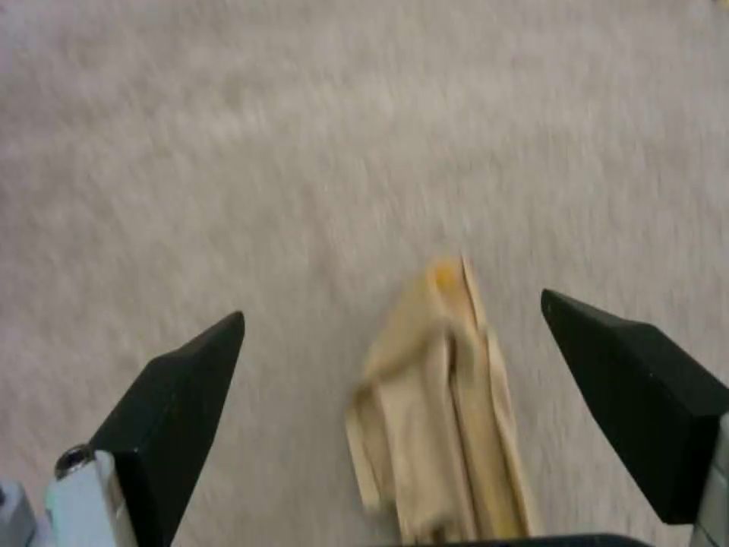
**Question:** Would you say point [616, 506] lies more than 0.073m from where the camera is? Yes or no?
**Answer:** yes

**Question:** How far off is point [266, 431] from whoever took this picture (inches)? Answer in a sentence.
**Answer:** The camera sees point [266, 431] at a depth of 6.8in.

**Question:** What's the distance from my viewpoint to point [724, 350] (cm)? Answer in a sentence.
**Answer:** Point [724, 350] sits 21.1cm from the camera.

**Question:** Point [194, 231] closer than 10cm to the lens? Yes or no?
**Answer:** no

